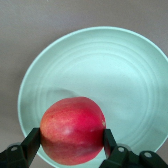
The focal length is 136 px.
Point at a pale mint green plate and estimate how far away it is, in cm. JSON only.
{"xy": [126, 80], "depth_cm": 20.3}
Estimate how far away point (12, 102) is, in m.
0.207
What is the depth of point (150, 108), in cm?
21.3
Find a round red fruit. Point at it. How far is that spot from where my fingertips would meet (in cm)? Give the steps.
Where the fingertips would meet: at (72, 133), depth: about 16.4 cm
Round red fruit: at (72, 130), depth: about 13.0 cm
Ahead = object depth - fingertip depth = 13.0 - 16.4 = -3.4 cm
Right of the fingertips: about 0.2 cm
Down from the fingertips: about -1.6 cm
Distance = sqrt(ahead^2 + right^2 + down^2) = sqrt((-3.4)^2 + 0.2^2 + (-1.6)^2) = 3.8 cm
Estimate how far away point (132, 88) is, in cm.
20.6
